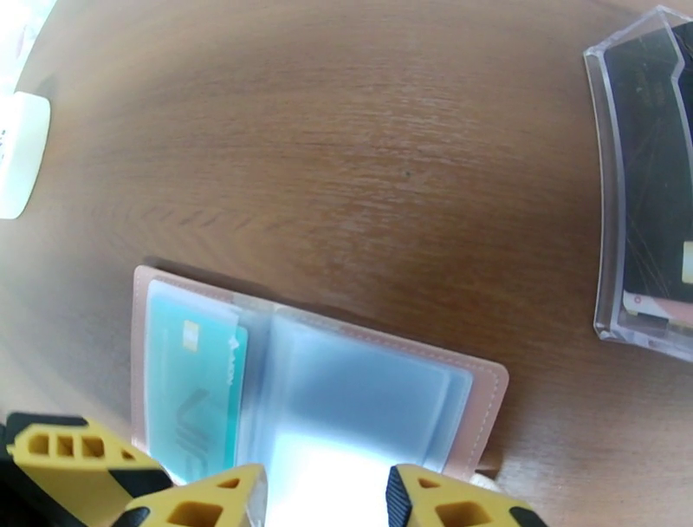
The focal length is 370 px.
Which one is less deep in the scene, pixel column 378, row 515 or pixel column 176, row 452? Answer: Pixel column 378, row 515.
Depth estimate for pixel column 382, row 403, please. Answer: 11.9 cm.
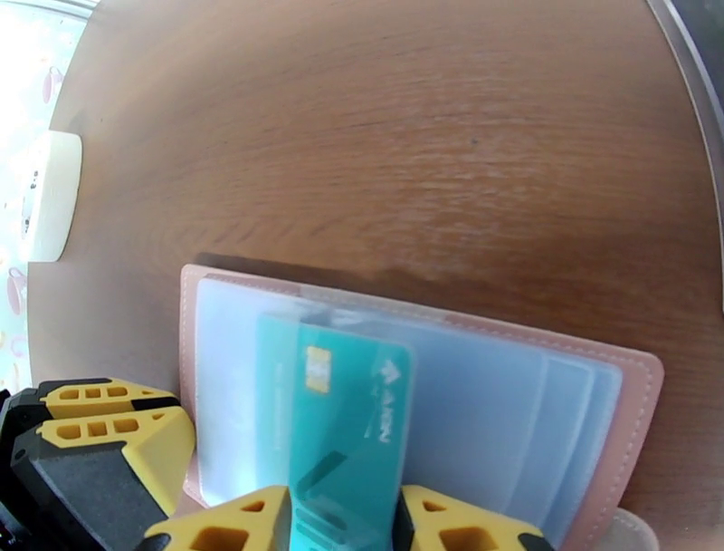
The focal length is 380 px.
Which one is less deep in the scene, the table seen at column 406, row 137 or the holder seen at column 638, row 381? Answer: The holder.
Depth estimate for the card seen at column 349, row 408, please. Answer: 8.8 cm.
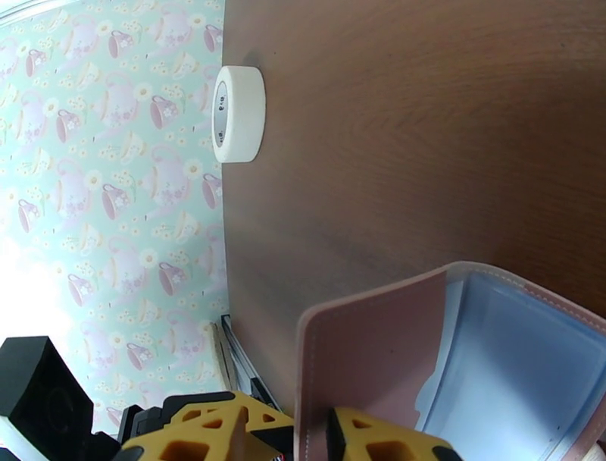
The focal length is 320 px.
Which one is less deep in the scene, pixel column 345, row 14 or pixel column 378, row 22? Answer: Pixel column 378, row 22.
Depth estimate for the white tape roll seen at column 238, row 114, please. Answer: 29.0 cm.
